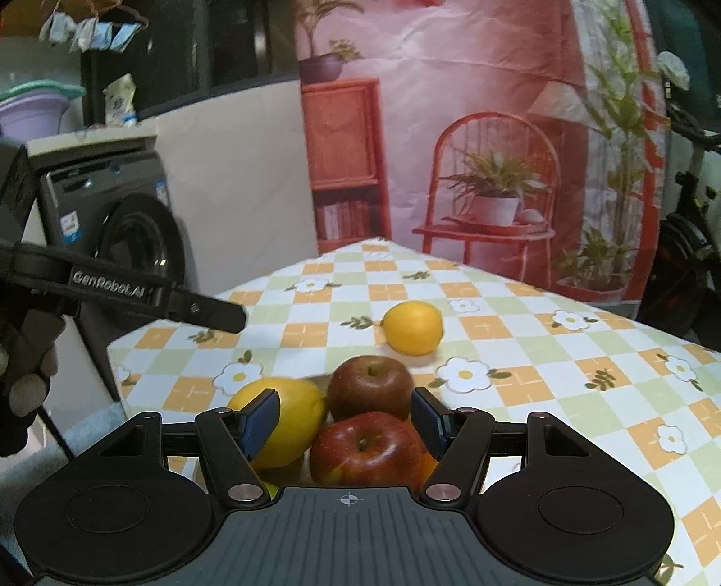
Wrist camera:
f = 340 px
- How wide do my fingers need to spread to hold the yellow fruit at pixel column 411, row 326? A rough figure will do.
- 6 cm
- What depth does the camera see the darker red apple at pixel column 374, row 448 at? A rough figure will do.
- 17 cm
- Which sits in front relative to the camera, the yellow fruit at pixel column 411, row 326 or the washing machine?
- the yellow fruit
